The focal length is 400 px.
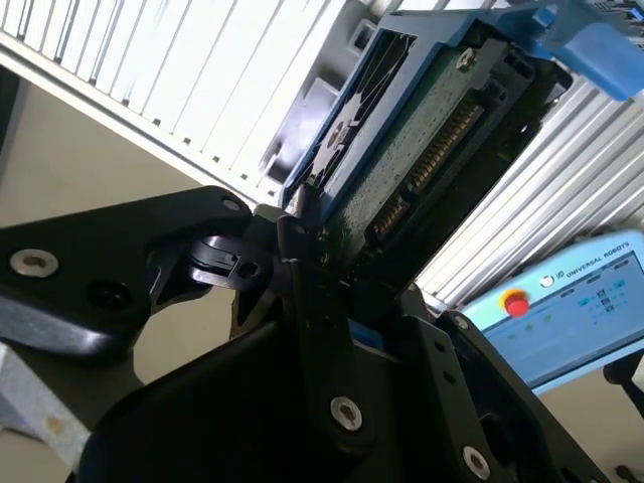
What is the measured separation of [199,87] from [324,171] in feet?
1.192

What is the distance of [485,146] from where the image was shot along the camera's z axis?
0.322 feet

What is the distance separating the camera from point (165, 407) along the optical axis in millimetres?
62

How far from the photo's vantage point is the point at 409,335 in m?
0.102

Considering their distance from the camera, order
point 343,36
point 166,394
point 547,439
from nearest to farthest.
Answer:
point 166,394 → point 547,439 → point 343,36

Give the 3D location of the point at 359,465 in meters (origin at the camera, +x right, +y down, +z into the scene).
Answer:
(0.007, 0.038, 0.066)

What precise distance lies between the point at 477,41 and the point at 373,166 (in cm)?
4.3

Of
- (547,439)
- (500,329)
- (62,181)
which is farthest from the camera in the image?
(62,181)

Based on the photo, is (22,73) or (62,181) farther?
(62,181)

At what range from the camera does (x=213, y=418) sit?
64 millimetres

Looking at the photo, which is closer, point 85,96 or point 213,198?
point 213,198

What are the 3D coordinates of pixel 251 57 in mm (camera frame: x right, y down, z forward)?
(-77, -203, 443)

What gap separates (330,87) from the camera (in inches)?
17.00

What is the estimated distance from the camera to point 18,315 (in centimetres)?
6.1

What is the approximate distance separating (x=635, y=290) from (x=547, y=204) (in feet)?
0.562

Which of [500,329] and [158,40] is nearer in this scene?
[158,40]

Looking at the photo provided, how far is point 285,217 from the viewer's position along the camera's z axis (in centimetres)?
12.3

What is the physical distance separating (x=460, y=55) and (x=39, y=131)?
1646 millimetres

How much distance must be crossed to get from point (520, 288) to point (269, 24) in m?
0.447

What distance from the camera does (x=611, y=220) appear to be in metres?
0.505

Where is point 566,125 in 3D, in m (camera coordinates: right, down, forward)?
(0.281, -0.131, 0.451)

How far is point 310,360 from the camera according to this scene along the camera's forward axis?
7.5cm

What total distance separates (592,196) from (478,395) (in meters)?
0.497
